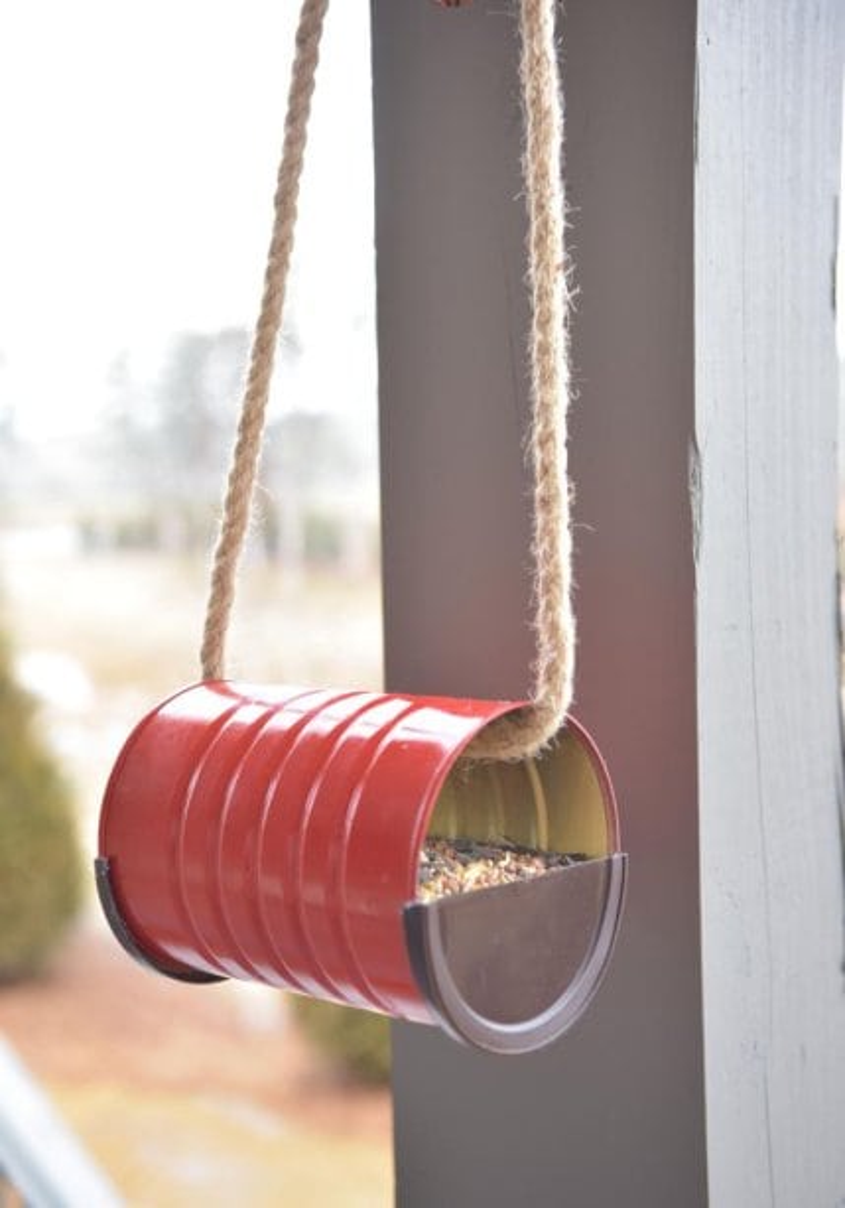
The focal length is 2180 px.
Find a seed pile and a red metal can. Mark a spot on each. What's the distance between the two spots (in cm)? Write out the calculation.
Seed pile: pixel (481, 866), depth ≈ 79.0 cm
Red metal can: pixel (316, 832), depth ≈ 75.0 cm
Difference across the image ≈ 6.0 cm
Depth difference = 79.0 - 75.0 = 4.0 cm
Total distance = sqrt(difference across the image^2 + depth difference^2) = sqrt(6.0^2 + 4.0^2) = 7.2 cm
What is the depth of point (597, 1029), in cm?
85.2
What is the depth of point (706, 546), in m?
0.820
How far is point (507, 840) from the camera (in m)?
0.831
